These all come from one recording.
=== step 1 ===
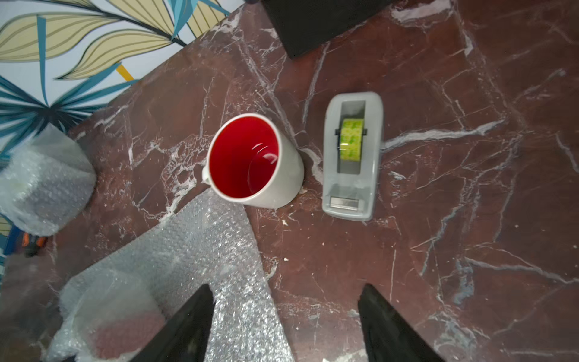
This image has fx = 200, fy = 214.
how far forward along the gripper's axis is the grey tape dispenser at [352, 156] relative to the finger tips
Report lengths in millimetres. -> 116 millimeters.
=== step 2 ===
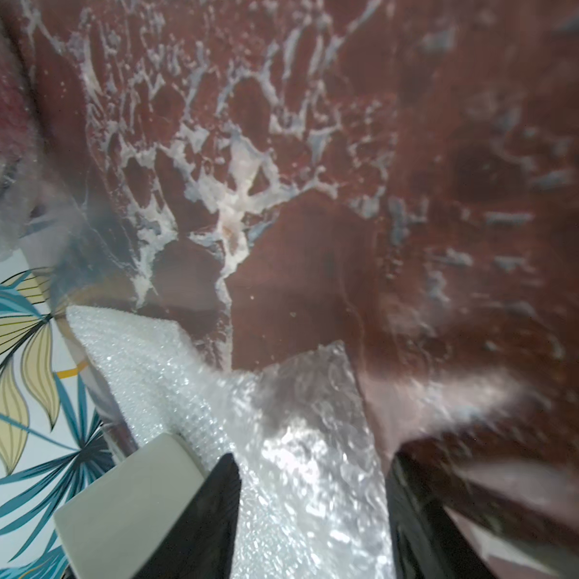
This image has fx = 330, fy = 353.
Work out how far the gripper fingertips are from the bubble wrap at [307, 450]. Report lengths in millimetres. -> 30 millimeters.
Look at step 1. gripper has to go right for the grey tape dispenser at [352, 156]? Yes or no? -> Yes.
